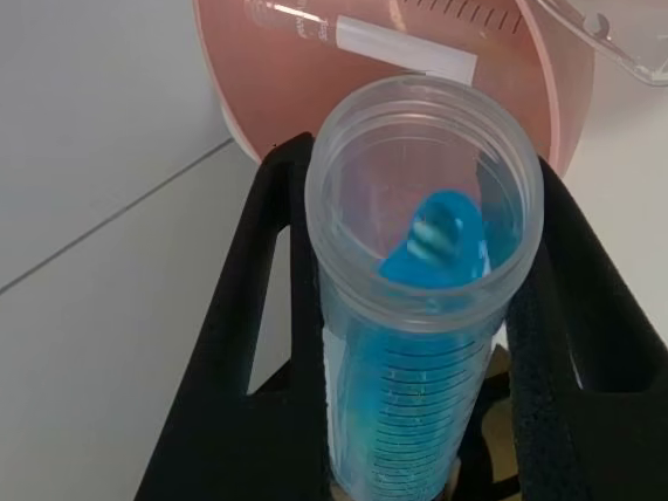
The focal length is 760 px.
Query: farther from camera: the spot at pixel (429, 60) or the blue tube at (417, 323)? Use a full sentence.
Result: Between the blue tube at (417, 323) and the spot at pixel (429, 60), the one that lies farther from the camera is the spot at pixel (429, 60).
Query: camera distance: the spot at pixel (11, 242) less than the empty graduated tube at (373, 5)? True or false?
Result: False.
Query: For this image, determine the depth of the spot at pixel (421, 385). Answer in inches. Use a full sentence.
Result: The spot at pixel (421, 385) sits 4.5 in from the camera.
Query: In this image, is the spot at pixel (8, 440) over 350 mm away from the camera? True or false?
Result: True.
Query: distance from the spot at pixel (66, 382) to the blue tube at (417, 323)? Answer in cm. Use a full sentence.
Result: A straight line from the spot at pixel (66, 382) to the blue tube at (417, 323) would be 43.5 cm long.
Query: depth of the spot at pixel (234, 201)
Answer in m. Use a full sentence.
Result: The spot at pixel (234, 201) has a depth from the camera of 0.534 m.
